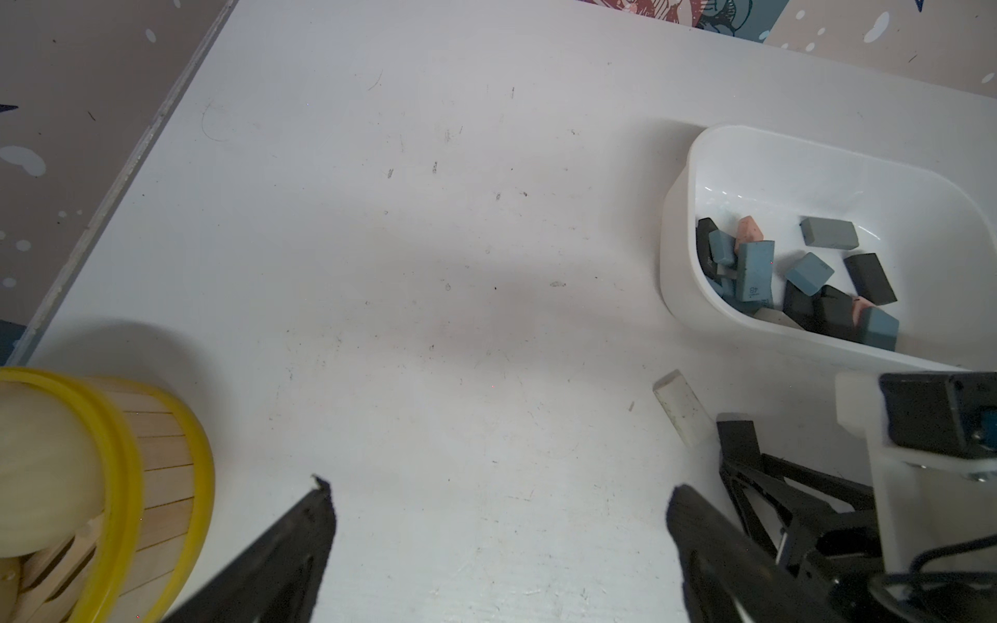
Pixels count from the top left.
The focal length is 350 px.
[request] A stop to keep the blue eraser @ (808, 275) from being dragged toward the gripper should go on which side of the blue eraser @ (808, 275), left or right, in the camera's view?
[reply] left
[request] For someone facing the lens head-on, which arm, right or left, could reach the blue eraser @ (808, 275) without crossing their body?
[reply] left
